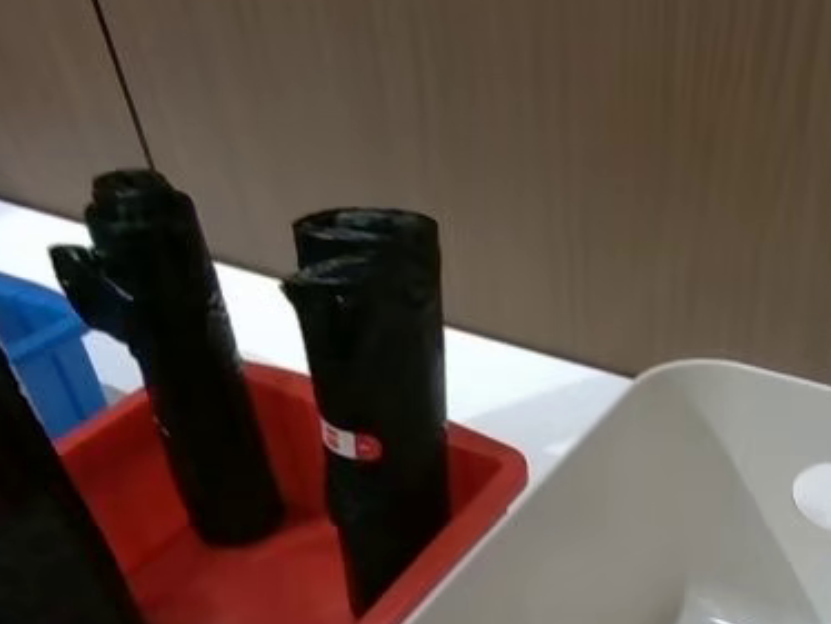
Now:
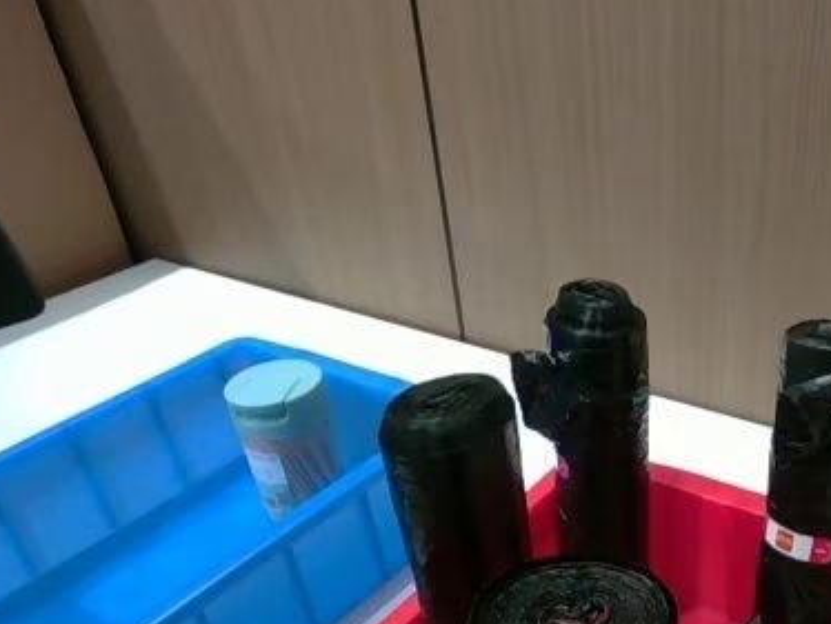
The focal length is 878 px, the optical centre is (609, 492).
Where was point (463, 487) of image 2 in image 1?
out of view
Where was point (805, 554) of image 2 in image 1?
[351, 450]
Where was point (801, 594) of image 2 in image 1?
[354, 491]
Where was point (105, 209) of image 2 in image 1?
out of view
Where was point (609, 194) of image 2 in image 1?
[283, 87]
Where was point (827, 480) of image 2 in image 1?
[350, 374]
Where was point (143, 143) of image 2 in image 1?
out of view
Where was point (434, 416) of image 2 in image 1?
out of view
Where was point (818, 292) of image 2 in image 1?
[491, 190]
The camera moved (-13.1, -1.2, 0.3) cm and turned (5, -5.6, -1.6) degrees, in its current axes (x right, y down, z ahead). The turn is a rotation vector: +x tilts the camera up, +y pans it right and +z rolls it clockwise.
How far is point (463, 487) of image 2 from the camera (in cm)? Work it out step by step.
In image 1: out of view, so can't triangulate
Estimated depth ≈ 26.4 cm
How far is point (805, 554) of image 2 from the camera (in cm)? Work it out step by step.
In image 1: (351, 450)
Lens distortion: small
With the camera's turn undone = (351, 450) rotated by (-5, 5.6, 1.6) degrees = (442, 521)
Disparity in x = 442 - 805 = -363 px
Pixels from centre = 442 - 609 = -167 px
Depth = (focal length * move right - pixels from centre * move ahead) / disparity = (878 * (-13.1) - (-167) * 0.3) / (-363) = (-11501.8 - (-50.1)) / (-363) = -11451.7 / (-363) = 31.5 cm
